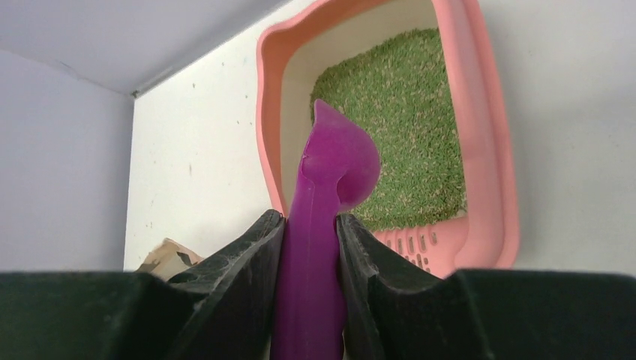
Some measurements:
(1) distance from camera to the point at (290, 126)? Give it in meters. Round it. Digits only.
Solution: 0.48
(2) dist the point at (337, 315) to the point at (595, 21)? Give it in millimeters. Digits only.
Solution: 436
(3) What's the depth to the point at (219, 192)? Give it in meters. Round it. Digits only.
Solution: 0.64
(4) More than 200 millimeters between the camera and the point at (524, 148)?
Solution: Yes.
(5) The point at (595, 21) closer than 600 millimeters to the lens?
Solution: Yes.
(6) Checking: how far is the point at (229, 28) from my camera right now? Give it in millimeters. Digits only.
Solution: 708
